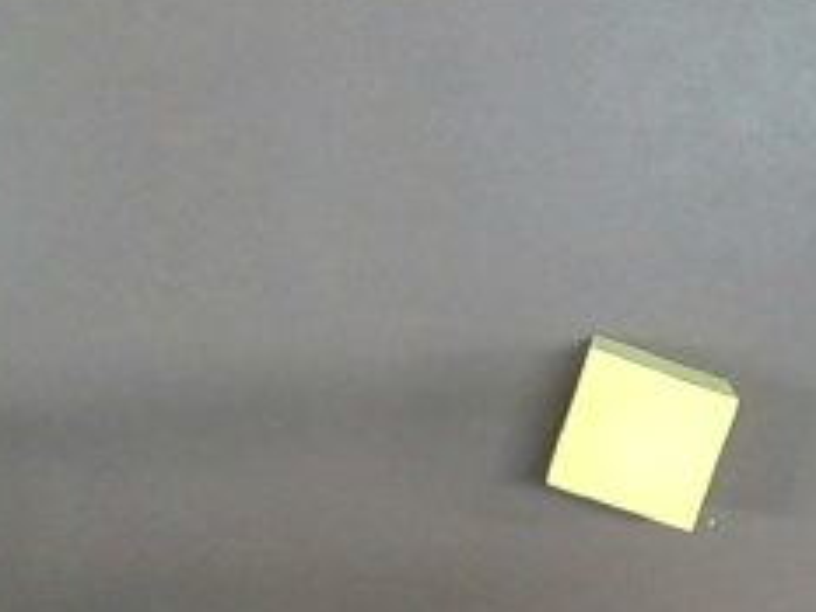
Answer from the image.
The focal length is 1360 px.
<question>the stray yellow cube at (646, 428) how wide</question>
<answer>6.0 cm or so.</answer>
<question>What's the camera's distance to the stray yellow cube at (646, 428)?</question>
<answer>54.5 cm, roughly.</answer>
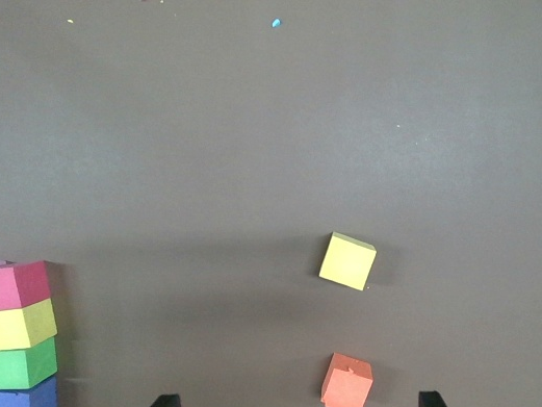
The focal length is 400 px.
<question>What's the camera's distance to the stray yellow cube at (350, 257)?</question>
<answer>54.3 cm, roughly.</answer>
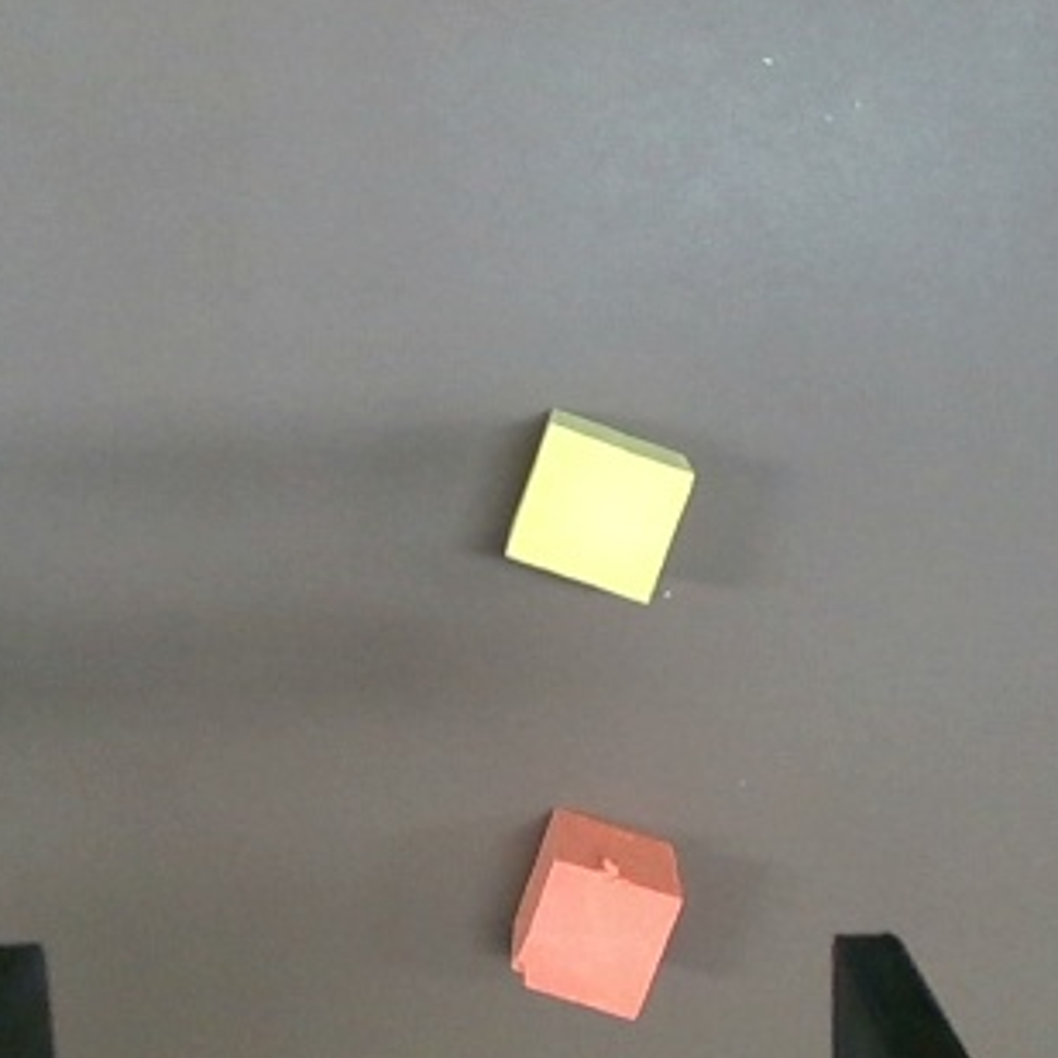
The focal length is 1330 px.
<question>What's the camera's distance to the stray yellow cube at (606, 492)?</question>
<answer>54.3 cm, roughly.</answer>
